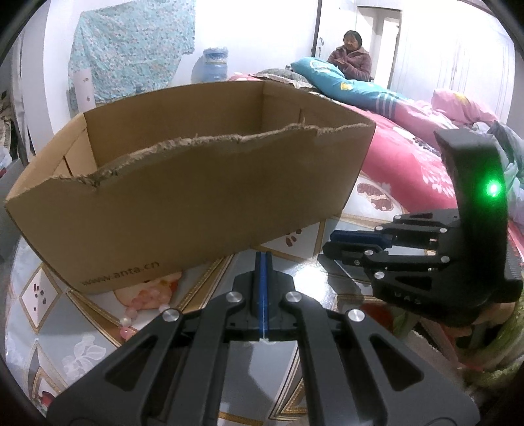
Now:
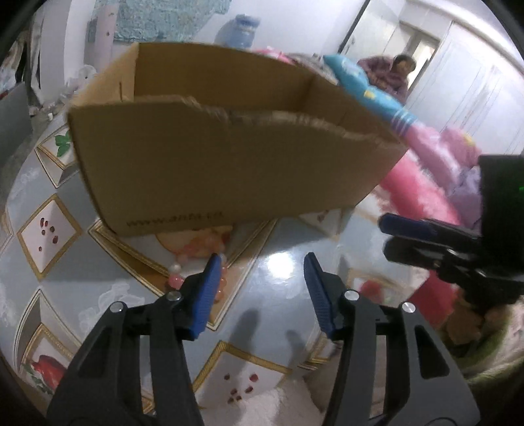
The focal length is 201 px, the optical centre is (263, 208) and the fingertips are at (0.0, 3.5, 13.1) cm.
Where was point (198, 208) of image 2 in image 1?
[133, 263]
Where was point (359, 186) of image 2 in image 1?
[335, 189]
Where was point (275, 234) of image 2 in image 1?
[229, 274]
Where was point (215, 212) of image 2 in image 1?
[151, 263]
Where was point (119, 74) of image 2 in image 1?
[57, 151]
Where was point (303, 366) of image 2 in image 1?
[277, 418]
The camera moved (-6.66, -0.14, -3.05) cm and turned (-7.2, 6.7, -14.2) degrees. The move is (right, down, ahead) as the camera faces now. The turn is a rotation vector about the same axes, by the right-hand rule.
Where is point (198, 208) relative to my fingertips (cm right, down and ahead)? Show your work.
In image 1: (133, 263)
Lens distortion: too large to triangulate
Depth by eye ≈ 13.7 cm
Right of the camera ≈ -4.6 cm
Down from the camera ≈ 0.0 cm
From the fingertips = (right, down, depth) − fingertips = (-4.6, 0.0, 13.7) − (0.0, 3.5, 13.1) = (-4.6, -3.5, 0.6) cm
Between the fingers? no
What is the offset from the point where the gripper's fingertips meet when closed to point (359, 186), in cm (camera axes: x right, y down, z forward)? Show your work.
In image 1: (335, 189)
Lens distortion: too large to triangulate
Depth by eye ≈ 20.7 cm
Right of the camera ≈ 10.8 cm
Down from the camera ≈ -2.4 cm
From the fingertips = (right, down, depth) − fingertips = (10.8, -2.4, 20.7) − (0.0, 3.5, 13.1) = (10.8, -5.9, 7.6) cm
Between the fingers? no
